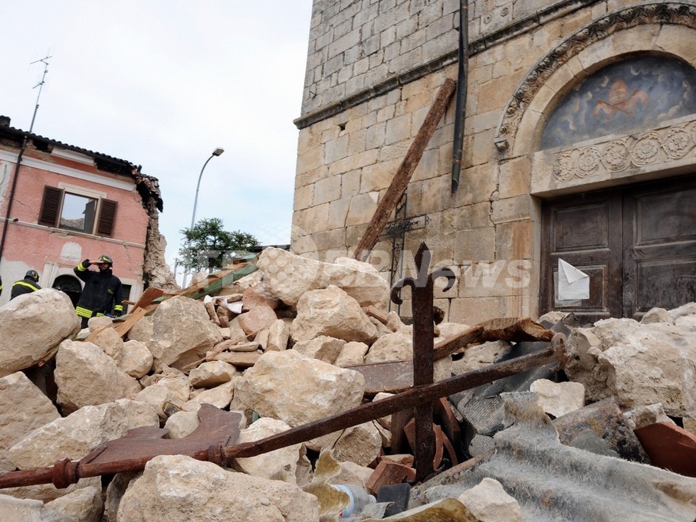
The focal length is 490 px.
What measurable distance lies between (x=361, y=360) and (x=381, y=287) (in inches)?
39.6

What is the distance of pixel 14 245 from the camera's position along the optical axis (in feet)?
52.9

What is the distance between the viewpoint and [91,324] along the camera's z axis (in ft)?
11.8

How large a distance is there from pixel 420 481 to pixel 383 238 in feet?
17.5

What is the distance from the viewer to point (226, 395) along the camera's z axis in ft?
8.60

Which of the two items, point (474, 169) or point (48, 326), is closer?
point (48, 326)

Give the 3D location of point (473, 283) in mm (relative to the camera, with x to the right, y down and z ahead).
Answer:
(1503, 267, 5907)

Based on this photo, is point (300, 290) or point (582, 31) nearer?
point (300, 290)

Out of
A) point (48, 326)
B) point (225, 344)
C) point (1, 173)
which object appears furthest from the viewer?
point (1, 173)

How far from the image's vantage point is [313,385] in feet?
7.41

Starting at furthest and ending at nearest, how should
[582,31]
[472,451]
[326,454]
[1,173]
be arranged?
1. [1,173]
2. [582,31]
3. [472,451]
4. [326,454]

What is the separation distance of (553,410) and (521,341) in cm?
77

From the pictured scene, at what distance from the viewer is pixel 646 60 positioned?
516 centimetres

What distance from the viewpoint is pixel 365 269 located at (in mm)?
3897

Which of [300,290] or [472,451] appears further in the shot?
[300,290]

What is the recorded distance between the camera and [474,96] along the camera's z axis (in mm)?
6382

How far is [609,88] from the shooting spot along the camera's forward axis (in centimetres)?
540

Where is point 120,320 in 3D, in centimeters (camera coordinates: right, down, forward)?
(-170, 45, 365)

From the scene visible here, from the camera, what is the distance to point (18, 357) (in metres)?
2.43

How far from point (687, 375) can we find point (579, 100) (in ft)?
14.4

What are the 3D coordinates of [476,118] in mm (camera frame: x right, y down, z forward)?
(1645, -1827, 6312)

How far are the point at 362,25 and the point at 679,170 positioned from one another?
529 centimetres

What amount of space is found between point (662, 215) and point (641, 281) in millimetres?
695
